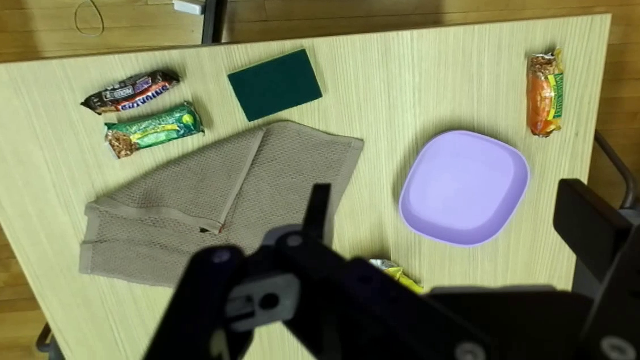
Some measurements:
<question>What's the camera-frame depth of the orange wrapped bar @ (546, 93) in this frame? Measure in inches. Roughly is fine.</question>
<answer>Approximately 23 in</answer>
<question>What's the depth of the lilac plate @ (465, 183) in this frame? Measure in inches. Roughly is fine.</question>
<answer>Approximately 26 in</answer>
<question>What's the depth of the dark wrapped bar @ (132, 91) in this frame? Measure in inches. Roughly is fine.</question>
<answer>Approximately 21 in</answer>
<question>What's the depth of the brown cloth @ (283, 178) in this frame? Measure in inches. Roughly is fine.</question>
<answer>Approximately 25 in</answer>
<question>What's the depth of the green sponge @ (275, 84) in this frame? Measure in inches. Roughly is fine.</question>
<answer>Approximately 22 in</answer>
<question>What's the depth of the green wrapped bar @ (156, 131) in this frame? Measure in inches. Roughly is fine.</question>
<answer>Approximately 22 in</answer>
